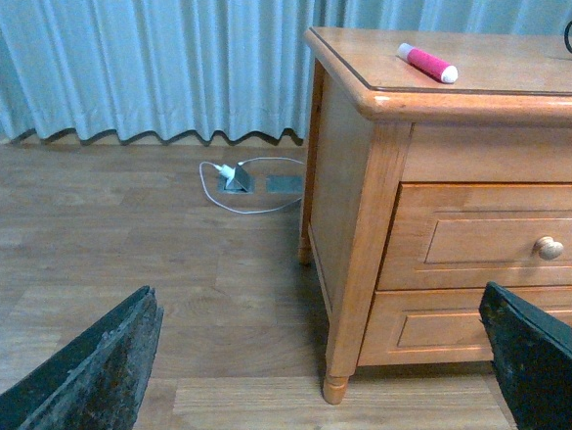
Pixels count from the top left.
Which one, up or down in the camera frame, makes the tool point straight at the pink marker at pixel (444,71)?
A: down
B: up
B
Is the gripper to the left of the pink marker at pixel (444,71) in the image?
A: No
B: Yes
B
Test item: indicate whether the drawer at pixel (459,235) is located left or right of the gripper.
A: left
B: right
B
how far do the fingers have to go forward to get to the drawer at pixel (459,235)
A: 0.30 m
B: 0.66 m
A
